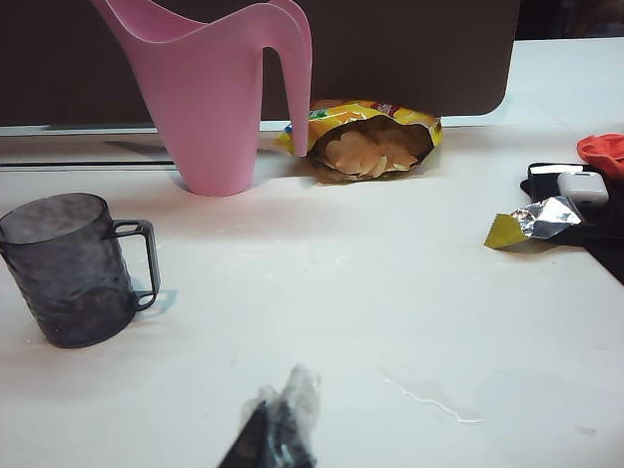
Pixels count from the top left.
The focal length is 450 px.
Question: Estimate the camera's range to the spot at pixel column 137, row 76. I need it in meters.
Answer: 0.502

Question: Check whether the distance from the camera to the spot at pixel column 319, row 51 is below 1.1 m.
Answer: Yes.

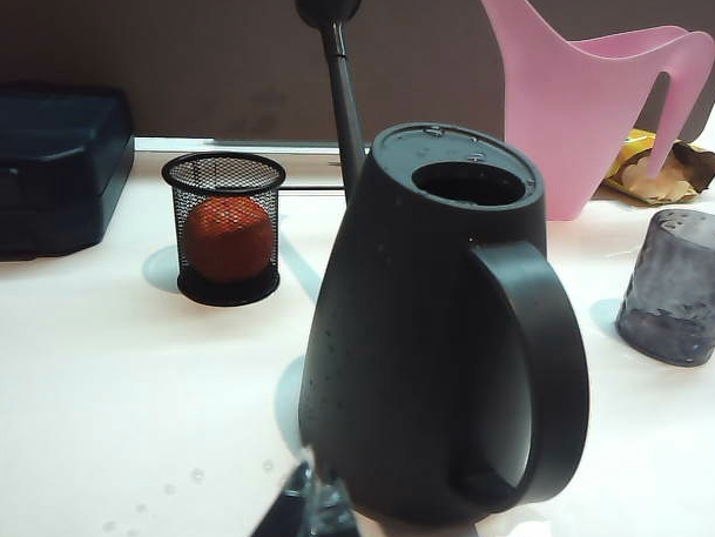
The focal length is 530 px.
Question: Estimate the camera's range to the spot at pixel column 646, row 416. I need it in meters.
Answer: 0.351

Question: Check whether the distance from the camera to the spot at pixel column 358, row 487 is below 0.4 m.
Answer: Yes.

